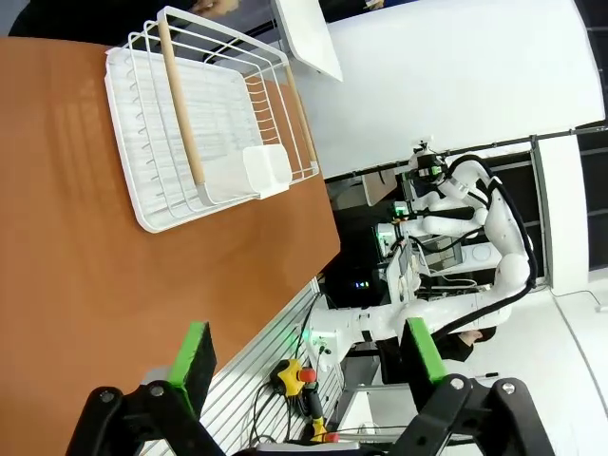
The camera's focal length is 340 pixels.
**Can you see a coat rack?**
no

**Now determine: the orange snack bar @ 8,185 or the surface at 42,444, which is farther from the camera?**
not in the image

